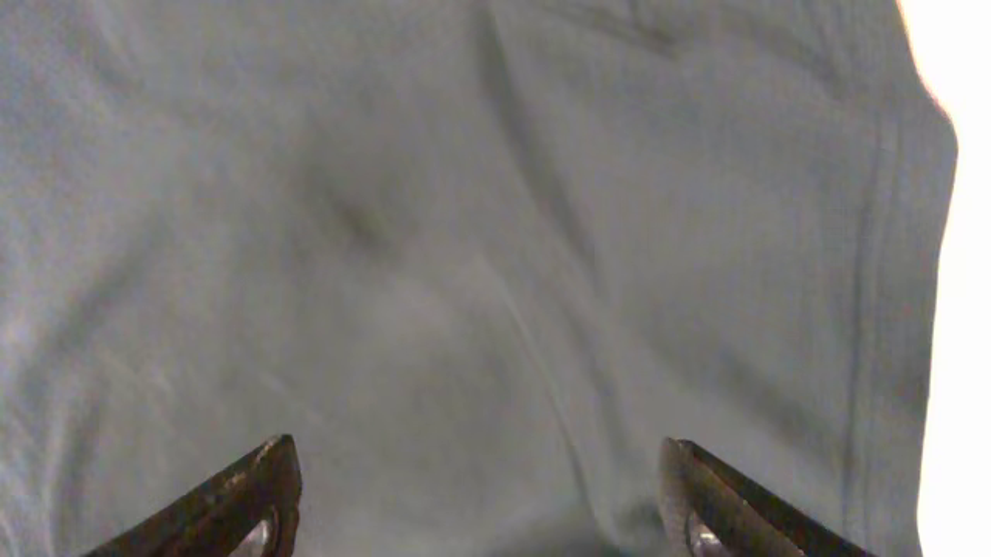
Operator question: how far should I jog the arm left/right and up/down to center on the cloth located at column 483, row 240 in inches?
Answer: Left 0.1 inches, up 0.3 inches
find the forward offset of the cloth located at column 483, row 240 from the fingertips along the gripper's axis
A: 3.9 inches B: 2.5 inches
Answer: A
